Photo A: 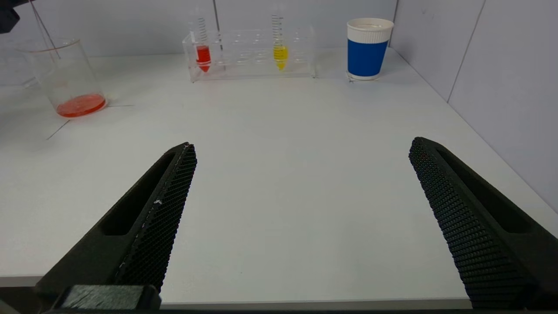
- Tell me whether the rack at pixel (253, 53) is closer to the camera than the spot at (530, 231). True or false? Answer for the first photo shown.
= false
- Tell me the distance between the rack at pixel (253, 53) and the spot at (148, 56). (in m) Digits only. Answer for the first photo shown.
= 0.258
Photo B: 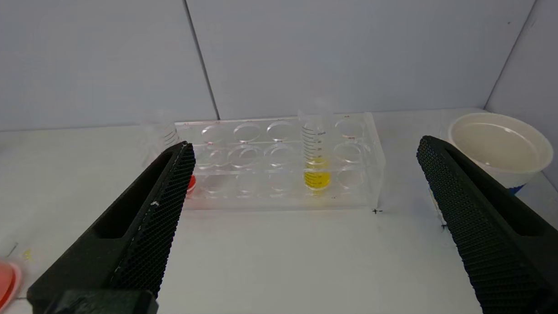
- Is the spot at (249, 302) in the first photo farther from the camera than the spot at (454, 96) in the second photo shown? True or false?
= false
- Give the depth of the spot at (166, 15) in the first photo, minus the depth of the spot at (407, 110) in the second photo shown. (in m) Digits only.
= 0.193
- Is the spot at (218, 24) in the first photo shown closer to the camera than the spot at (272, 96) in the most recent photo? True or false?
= false
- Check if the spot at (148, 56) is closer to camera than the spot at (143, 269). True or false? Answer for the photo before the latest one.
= false
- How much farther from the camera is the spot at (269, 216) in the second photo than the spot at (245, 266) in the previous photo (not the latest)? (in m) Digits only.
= 0.090
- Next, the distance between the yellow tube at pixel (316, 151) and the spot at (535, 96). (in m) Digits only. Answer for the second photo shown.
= 0.281
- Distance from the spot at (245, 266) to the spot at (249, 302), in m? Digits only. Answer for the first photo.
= 0.031
